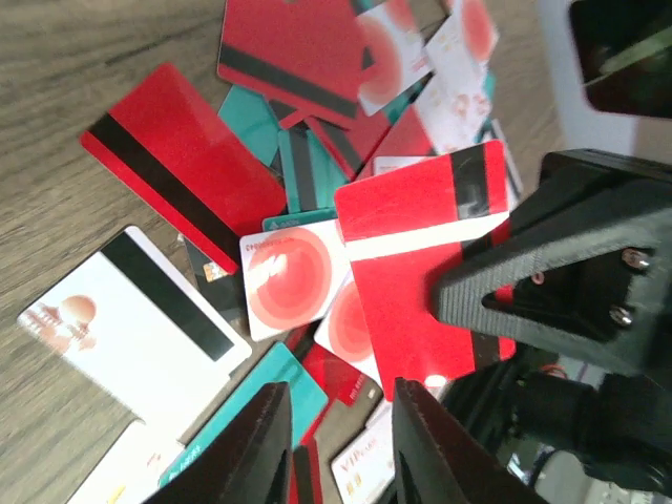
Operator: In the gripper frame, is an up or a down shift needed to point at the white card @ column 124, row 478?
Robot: down
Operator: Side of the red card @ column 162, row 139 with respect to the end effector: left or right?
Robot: left
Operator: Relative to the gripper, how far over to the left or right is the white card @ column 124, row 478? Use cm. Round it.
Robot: 9 cm left
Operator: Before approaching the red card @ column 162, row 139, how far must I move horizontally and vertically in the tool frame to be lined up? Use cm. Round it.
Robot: 8 cm left and 4 cm up
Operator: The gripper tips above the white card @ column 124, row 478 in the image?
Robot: yes
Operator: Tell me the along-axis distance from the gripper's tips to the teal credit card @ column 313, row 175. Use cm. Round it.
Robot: about 16 cm
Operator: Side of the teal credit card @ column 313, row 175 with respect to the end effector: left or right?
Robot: left
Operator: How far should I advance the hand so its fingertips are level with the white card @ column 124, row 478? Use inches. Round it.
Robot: about 2 in
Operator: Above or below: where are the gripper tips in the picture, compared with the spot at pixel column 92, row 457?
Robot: above
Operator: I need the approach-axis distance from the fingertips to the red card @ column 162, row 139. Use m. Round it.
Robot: about 0.11 m
